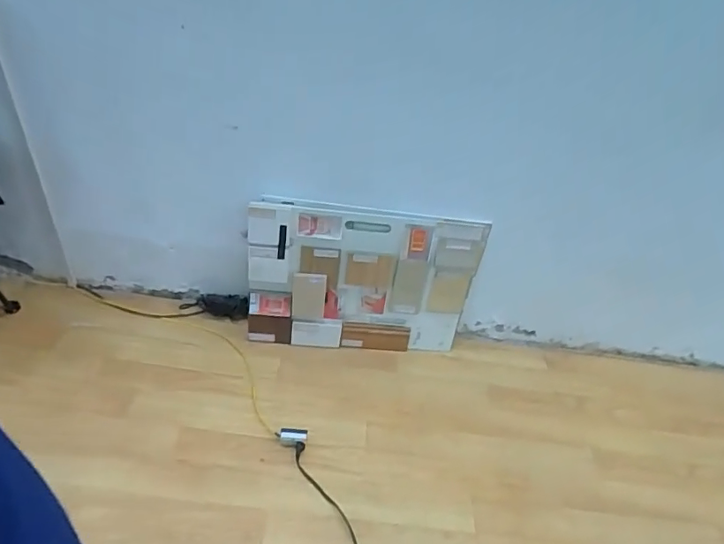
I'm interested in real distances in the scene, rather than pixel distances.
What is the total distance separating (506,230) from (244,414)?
0.945m

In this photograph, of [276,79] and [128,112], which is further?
[128,112]

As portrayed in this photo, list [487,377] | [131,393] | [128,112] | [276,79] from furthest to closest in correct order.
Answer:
1. [487,377]
2. [131,393]
3. [128,112]
4. [276,79]

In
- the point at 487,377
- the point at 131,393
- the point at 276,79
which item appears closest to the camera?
the point at 276,79

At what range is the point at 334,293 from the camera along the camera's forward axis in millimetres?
1547

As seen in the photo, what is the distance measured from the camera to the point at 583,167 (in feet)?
4.628

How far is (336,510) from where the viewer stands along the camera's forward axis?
49.71 inches

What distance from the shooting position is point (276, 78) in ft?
2.726

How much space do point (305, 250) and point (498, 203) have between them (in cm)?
57.6

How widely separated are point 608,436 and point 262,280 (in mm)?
1156

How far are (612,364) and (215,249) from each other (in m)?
1.383

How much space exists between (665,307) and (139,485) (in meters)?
1.701

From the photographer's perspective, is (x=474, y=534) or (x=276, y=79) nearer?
(x=276, y=79)

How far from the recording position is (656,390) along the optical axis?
5.395ft

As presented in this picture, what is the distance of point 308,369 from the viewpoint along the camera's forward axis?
1.570m

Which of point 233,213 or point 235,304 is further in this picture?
point 235,304

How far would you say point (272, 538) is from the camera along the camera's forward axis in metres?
1.189

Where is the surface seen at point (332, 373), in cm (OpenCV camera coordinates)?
(-9.4, 32.1, 157.5)

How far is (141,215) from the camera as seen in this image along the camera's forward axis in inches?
58.45

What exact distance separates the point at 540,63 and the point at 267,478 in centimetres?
119.1

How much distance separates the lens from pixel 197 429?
137.0 centimetres

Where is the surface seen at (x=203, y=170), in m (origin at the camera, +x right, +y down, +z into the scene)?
(-0.416, -0.265, 1.301)

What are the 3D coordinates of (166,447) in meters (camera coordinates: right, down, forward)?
(-0.516, 0.462, 1.309)
